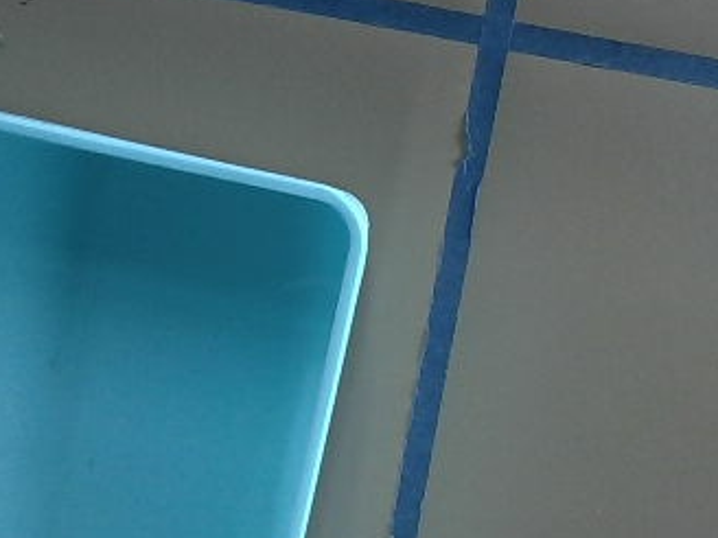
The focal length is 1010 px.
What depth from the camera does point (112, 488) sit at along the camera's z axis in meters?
0.379

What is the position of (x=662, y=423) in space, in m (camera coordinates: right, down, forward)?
(0.109, 0.056, 0.357)

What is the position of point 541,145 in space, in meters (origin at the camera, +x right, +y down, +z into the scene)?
(0.064, -0.043, 0.350)

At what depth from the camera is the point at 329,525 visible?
37.5cm

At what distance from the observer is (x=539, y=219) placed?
353mm

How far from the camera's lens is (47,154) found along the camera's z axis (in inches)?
14.47

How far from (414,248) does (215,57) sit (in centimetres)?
9.6

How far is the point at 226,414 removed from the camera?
372mm

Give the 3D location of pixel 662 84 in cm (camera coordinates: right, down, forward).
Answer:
(10.5, -6.5, 34.2)

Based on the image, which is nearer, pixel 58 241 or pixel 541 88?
pixel 541 88

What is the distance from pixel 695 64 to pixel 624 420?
0.129 metres

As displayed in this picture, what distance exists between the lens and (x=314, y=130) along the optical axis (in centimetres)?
35.8

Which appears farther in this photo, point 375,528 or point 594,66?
point 375,528

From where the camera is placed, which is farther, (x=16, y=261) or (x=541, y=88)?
(x=16, y=261)

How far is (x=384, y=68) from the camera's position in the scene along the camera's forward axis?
0.353 meters

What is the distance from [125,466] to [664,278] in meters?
0.204

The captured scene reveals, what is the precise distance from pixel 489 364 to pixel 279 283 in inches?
3.15

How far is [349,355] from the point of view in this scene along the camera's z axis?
14.42 inches

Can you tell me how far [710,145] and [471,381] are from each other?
0.119 meters

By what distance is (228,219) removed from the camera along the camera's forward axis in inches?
14.30

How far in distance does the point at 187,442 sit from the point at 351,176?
0.113m
